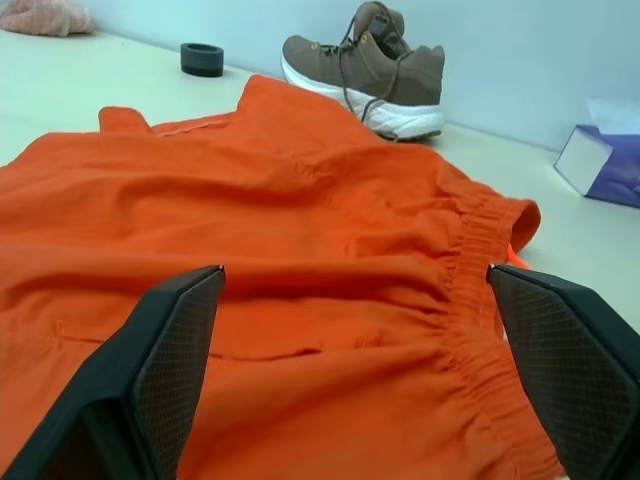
Guess how far point (156, 319) is from the lens. Measure in cm.
6.9
Guess how far point (230, 261) is from the lens. Measure in cm.
21.0
Guess how far point (338, 249) is from the lens. Measure in cm.
25.8
Guess how far point (417, 326) is from the lens. Measure in cm.
20.9
